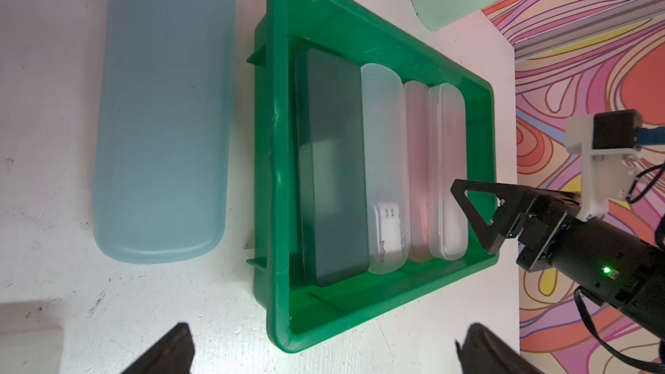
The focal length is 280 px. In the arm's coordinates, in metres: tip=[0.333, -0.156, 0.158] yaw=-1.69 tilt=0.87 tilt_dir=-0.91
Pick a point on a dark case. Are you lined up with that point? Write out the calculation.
Dark case: at (333, 195)
Where the gripper would land, going straight down: (198, 271)
Gap right in the picture ≈ 0.107 m
Gap up in the picture ≈ 0.054 m
Picture right, in the arm's axes = (cos(yaw), sin(yaw)) = (cos(-1.69), sin(-1.69)) = (-0.119, -0.993)
Picture up, in the arm's axes = (-sin(yaw), cos(yaw)) = (0.993, -0.119)
Move = gap right × picture right + gap up × picture up = 0.107 × (-0.119, -0.993) + 0.054 × (0.993, -0.119) = (0.041, -0.113) m
Target = tip + move = (0.333, -0.156) + (0.041, -0.113) = (0.374, -0.269) m
Distance to move = √(0.041² + (-0.113)²) = 0.120 m
Lined up (within 0.02 m)? 0.120 ≥ 0.02, so no
